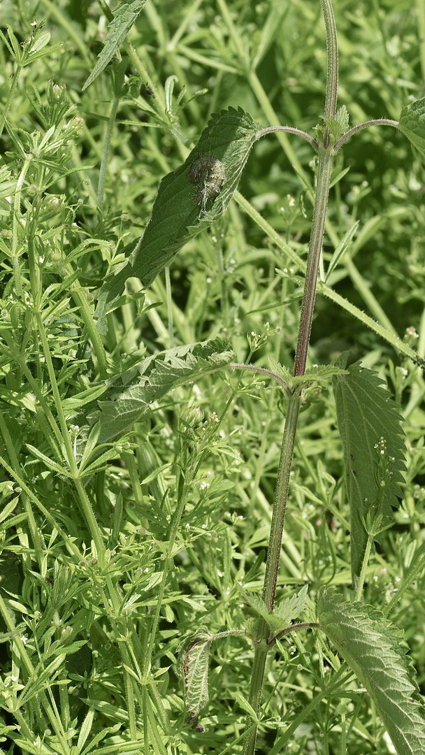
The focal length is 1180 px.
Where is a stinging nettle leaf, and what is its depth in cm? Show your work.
Pixel: (367, 451)
Endpoints: (356, 581), (365, 368)
Size in pixels = √((365 − 356)² + (581 − 368)²) = 213 px
Actual size ≈ 6.5 cm
Depth = focal length × actual size ÷ size in pixels = 1180 × 6.5 ÷ 213 = 36.0 cm
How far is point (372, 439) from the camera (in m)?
0.36
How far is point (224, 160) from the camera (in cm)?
34.1
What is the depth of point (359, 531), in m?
0.36
